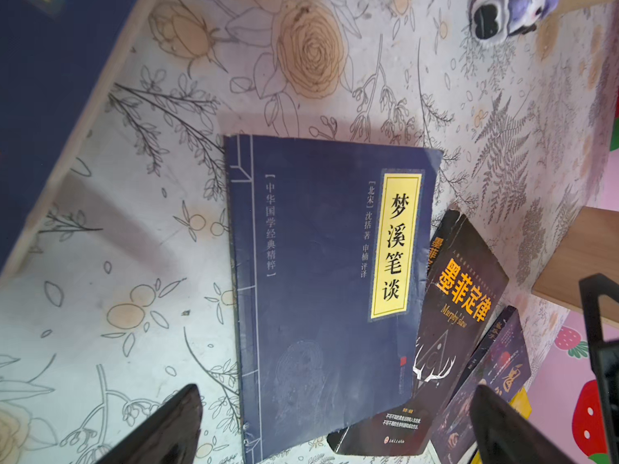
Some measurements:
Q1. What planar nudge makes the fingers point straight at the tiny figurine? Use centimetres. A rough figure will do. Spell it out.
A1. eleven centimetres to the right, thirteen centimetres up

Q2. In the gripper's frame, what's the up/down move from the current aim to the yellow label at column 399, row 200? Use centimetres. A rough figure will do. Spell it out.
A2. three centimetres up

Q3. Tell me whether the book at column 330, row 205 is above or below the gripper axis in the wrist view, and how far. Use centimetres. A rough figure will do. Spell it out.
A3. four centimetres up

